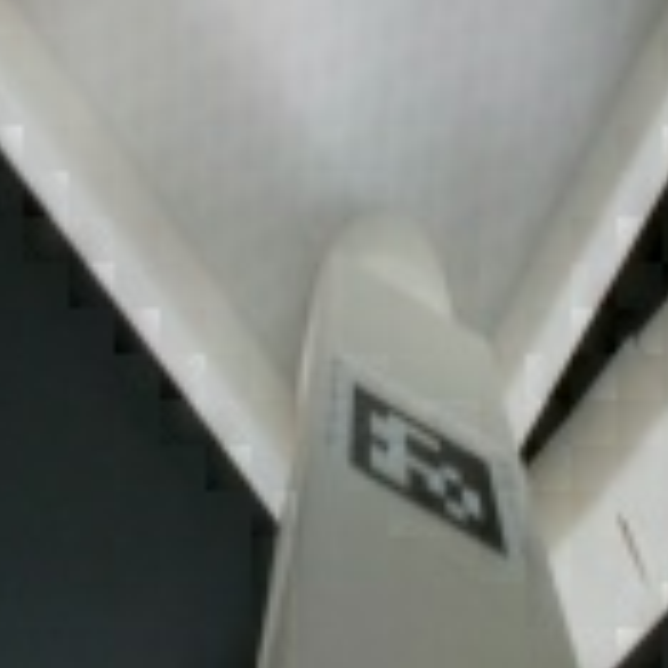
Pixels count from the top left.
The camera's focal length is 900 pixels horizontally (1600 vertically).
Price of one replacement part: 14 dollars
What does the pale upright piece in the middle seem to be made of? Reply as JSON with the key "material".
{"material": "plastic"}
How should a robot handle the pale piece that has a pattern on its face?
Grip it gently by its sides and keep the printed pattern uncovered.
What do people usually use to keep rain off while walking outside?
an umbrella
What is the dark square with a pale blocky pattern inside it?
a printed fiducial marker
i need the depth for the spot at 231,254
0.207 m
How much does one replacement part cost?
One replacement part costs 14 dollars.
